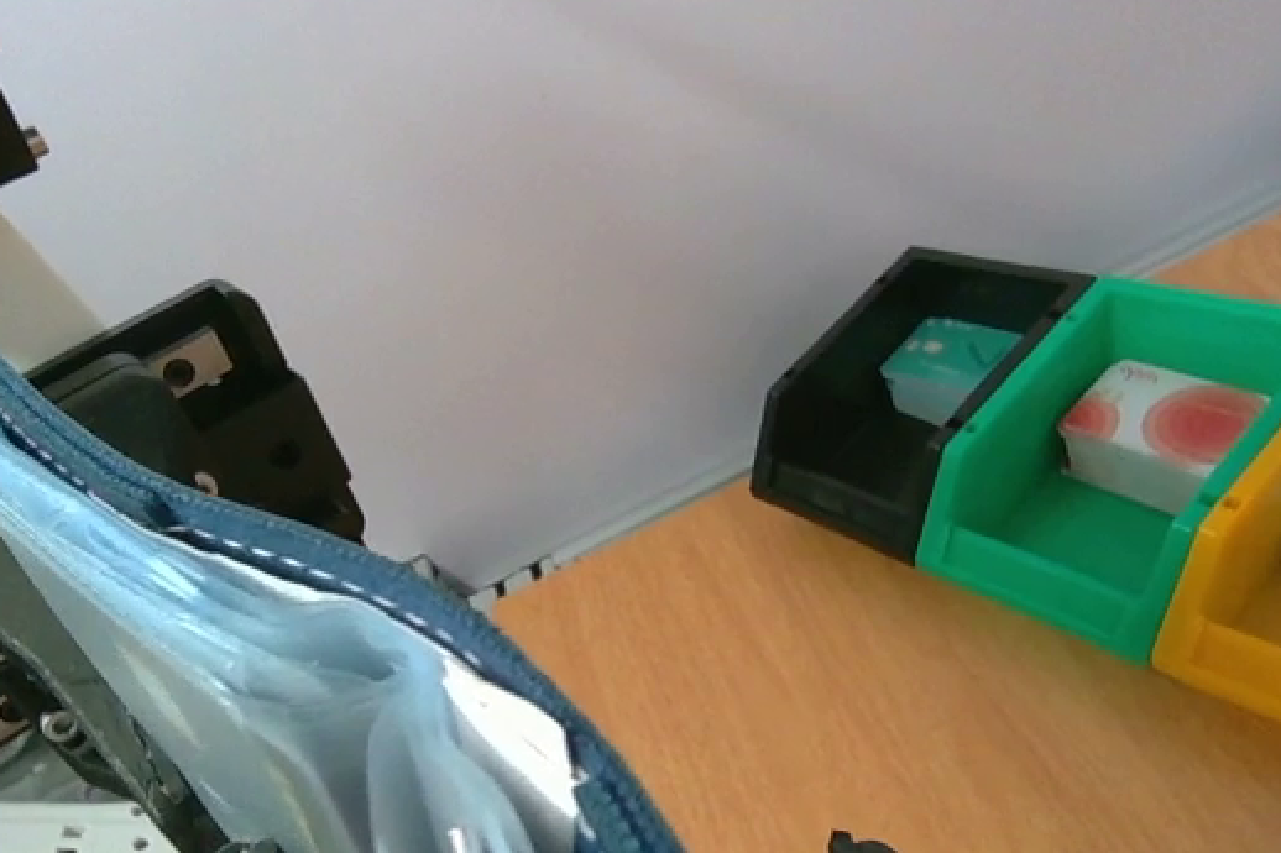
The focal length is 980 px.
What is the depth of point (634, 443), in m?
0.707
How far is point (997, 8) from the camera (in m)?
0.559
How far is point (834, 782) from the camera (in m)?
0.482
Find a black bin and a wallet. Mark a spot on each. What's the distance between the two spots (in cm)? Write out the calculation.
Black bin: pixel (849, 463), depth ≈ 61.0 cm
Wallet: pixel (421, 804), depth ≈ 8.7 cm
Gap across the image ≈ 21.4 cm
Depth gap = 61.0 − 8.7 = 52.3 cm
Distance = √(gap across the image² + depth gap²) = √(21.4² + 52.3²) = 56.5 cm
